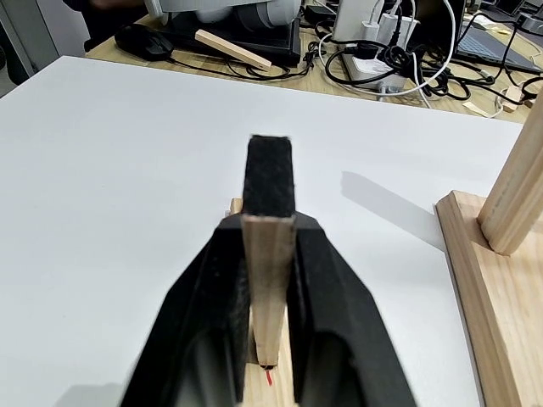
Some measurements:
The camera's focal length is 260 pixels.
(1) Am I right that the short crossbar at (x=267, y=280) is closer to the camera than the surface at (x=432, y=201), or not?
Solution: yes
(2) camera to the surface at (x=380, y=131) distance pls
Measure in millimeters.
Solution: 346 millimeters
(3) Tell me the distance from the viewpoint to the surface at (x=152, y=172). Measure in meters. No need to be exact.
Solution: 0.25 meters
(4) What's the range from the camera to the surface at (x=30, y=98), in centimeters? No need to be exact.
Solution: 30 centimeters
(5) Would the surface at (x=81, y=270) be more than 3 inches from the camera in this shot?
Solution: yes
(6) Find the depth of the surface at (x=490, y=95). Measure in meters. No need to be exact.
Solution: 0.49 meters
